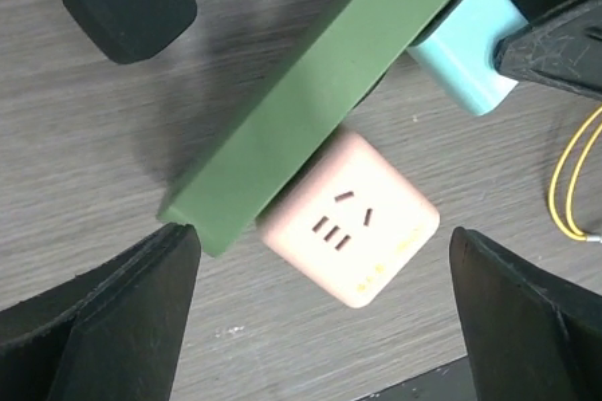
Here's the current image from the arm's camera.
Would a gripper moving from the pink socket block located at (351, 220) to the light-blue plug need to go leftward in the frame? No.
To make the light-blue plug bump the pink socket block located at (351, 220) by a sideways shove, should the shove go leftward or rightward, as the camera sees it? Leftward.
